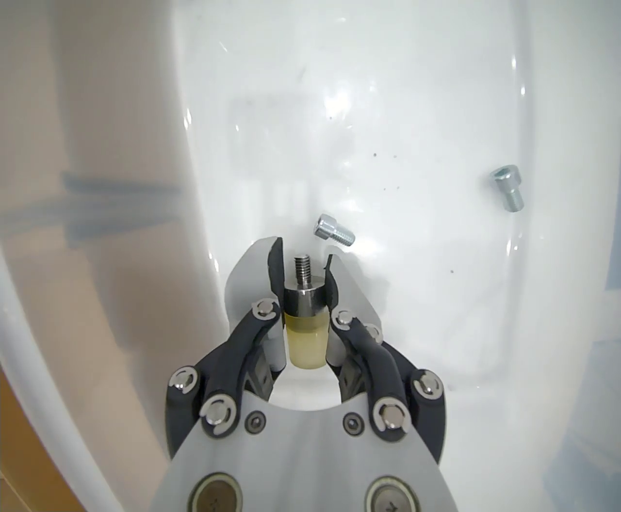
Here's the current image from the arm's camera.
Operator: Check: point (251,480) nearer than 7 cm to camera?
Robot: yep
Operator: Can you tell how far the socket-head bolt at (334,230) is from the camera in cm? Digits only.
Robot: 12.8
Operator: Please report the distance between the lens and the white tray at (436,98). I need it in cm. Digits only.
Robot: 10.8
